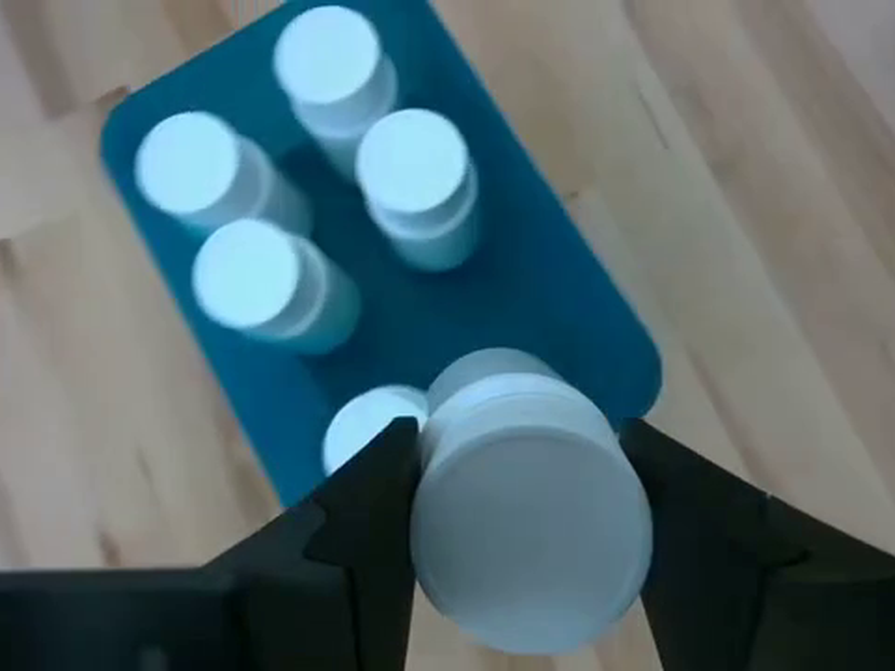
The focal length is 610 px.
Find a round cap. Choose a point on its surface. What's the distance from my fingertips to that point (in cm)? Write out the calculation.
Where the fingertips would meet: at (519, 447), depth ≈ 11.0 cm
Round cap: at (187, 157), depth ≈ 19.9 cm
Forward = object depth − fingertip depth = 19.9 − 11.0 = 8.9 cm
Right of the fingertips ≈ -10.2 cm
Down from the fingertips ≈ -8.0 cm
Total distance = √(forward² + right² + down²) = √(8.9² + (-10.2)² + (-8.0)²) = 15.7 cm
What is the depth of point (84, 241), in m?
0.274
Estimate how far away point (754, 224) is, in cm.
25.4
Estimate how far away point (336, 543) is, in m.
0.063
